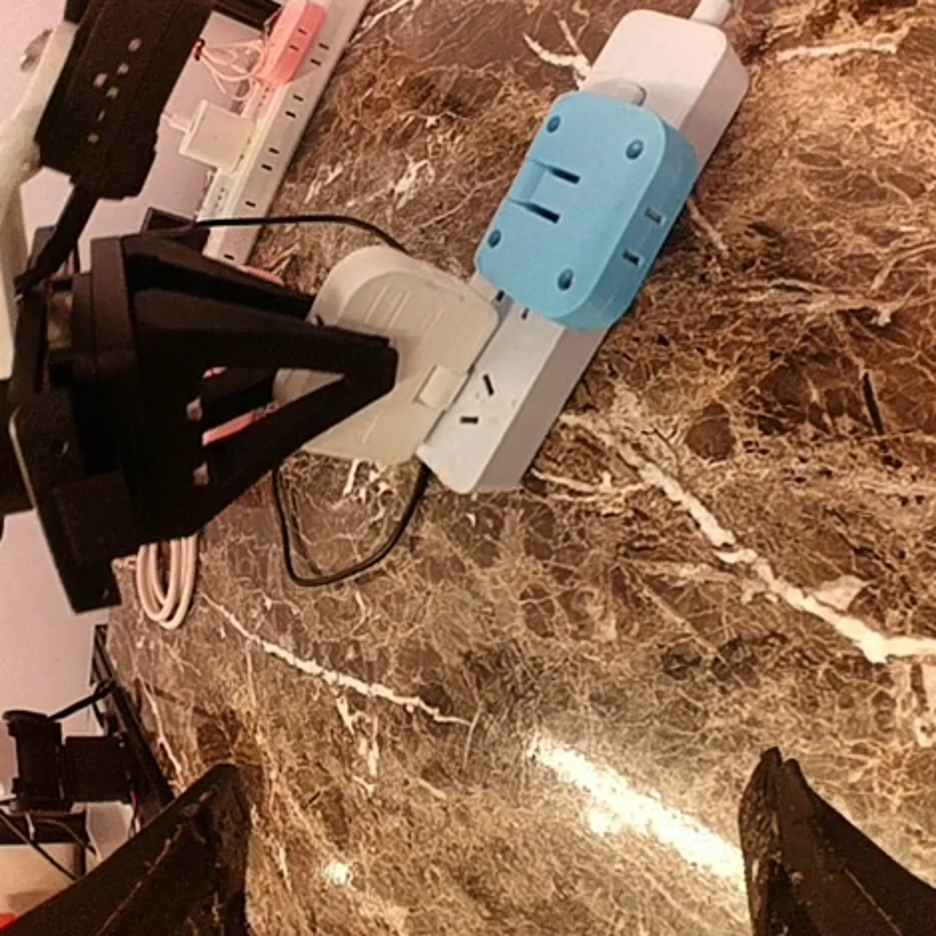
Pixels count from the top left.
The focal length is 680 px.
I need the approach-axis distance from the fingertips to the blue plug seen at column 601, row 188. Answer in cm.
12.0 centimetres.
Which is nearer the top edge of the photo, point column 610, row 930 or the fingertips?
The fingertips.
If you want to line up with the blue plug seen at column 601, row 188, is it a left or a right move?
Right.
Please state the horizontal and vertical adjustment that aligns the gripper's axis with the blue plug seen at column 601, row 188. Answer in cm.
2.8 centimetres right; 7.8 centimetres up.
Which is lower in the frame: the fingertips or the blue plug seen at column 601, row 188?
The fingertips.
